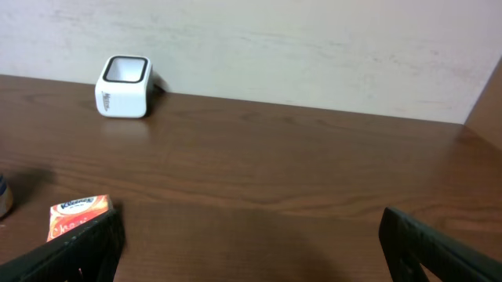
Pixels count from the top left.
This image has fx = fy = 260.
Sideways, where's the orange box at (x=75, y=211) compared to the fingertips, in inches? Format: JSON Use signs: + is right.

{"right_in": -6.8}

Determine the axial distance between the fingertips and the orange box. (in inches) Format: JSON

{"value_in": 4.9}

